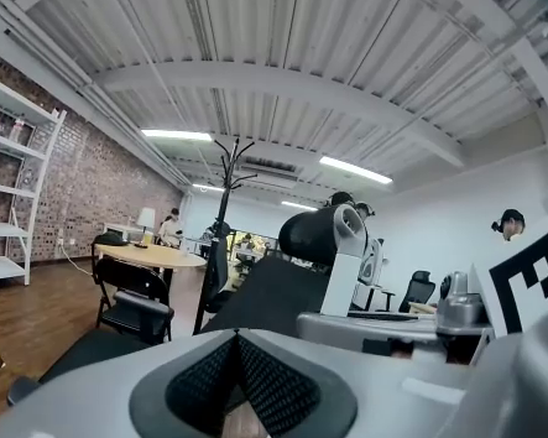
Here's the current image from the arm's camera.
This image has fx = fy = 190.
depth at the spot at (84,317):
1.0 meters
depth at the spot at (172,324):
1.6 meters
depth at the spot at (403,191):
3.6 meters
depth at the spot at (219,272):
1.5 meters
